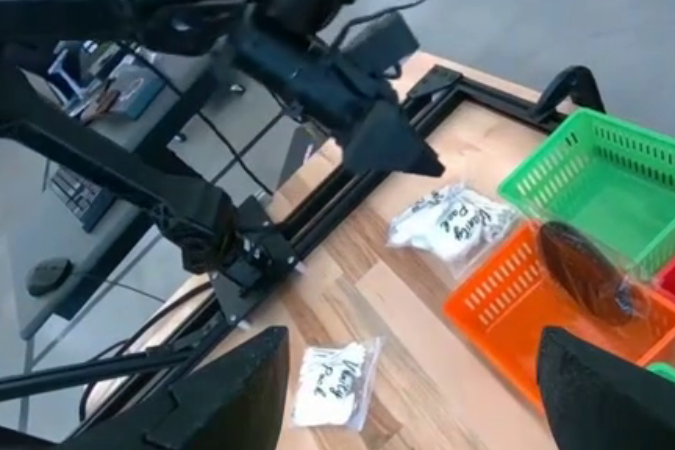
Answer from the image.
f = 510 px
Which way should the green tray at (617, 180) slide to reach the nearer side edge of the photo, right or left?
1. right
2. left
1

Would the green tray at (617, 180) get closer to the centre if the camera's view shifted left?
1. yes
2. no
2

